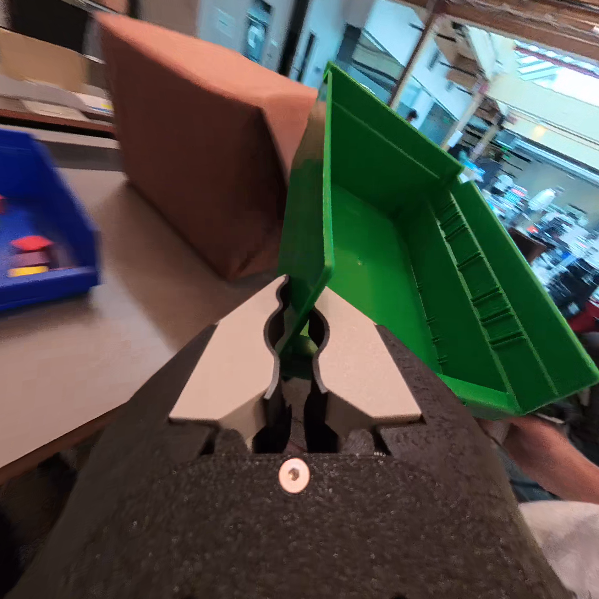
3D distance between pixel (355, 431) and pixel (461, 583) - 27 millimeters.
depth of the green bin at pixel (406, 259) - 327 millimeters.
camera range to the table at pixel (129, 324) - 347 millimeters.
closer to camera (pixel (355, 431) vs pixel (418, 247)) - Pixel (355, 431).
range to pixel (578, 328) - 2704 millimeters.
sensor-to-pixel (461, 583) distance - 38 millimeters.
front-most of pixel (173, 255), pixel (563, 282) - Pixel (173, 255).
